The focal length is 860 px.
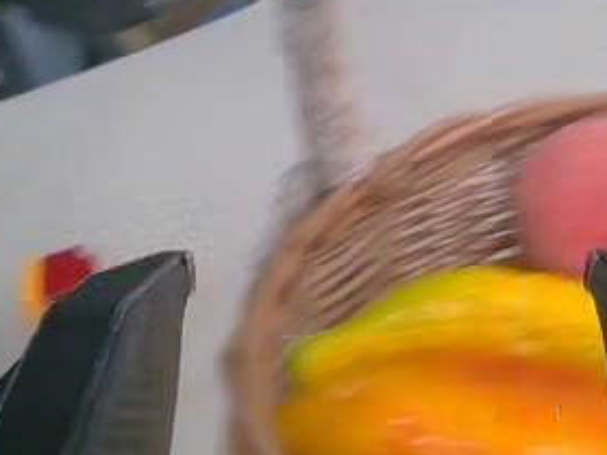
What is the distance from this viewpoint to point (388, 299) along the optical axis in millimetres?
266

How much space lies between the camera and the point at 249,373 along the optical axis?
208mm

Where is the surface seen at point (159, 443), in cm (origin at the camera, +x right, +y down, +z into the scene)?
(-1.4, 2.1, 8.5)

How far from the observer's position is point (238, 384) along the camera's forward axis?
20.7 centimetres

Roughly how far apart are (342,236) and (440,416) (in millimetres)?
82

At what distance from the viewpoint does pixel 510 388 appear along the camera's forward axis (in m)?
0.192

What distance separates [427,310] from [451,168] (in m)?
0.053

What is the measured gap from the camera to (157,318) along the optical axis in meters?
0.087

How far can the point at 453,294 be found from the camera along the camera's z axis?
25.4cm

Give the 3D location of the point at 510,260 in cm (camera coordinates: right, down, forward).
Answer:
(7.1, 1.1, 29.3)

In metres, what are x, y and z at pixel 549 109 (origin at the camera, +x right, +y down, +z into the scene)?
(0.079, -0.038, 0.271)

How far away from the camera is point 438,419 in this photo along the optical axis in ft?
0.619

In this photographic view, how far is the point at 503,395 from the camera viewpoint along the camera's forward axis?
19.0 centimetres

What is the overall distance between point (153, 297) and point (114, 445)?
20mm

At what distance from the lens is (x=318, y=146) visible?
25.2 centimetres
